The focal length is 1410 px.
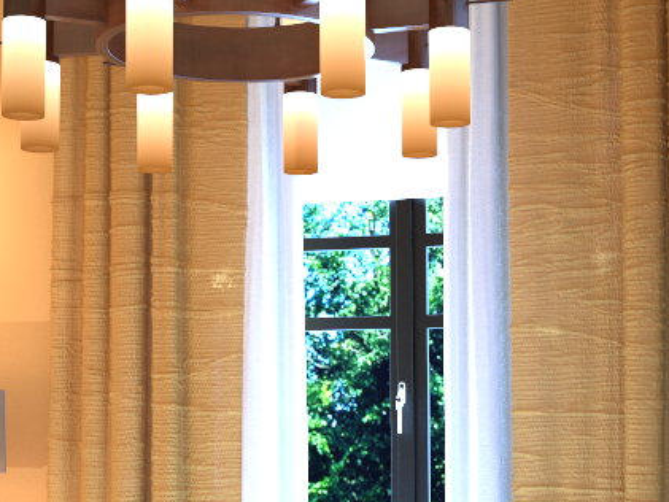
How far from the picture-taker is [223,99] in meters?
5.01

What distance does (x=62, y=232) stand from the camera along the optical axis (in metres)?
5.09

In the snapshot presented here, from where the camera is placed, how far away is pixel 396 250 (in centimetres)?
518

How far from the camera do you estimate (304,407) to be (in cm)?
492

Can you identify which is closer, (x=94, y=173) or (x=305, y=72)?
(x=305, y=72)

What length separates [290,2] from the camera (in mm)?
2863

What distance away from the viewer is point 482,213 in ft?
15.5

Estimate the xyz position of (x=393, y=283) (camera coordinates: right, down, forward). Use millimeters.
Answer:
(216, 121, 5193)

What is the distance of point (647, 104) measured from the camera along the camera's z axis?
4539mm

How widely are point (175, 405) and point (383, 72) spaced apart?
1.46 m

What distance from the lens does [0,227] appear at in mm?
5381

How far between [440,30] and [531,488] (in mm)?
2068

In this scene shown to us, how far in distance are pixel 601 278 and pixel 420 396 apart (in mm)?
879

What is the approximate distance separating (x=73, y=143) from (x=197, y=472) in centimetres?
128

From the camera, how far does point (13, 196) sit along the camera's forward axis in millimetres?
5381

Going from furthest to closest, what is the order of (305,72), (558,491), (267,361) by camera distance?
(267,361)
(558,491)
(305,72)

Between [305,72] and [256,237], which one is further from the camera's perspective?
[256,237]

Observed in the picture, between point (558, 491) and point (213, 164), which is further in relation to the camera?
point (213, 164)

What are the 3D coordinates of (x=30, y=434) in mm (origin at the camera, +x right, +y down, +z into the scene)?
(-1138, 688, 5252)

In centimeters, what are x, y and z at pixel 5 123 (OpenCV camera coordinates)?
(-126, -49, 542)

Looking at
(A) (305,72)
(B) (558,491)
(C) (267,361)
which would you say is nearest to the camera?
(A) (305,72)

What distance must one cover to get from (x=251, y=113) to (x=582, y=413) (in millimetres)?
1553

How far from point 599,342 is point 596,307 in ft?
0.38
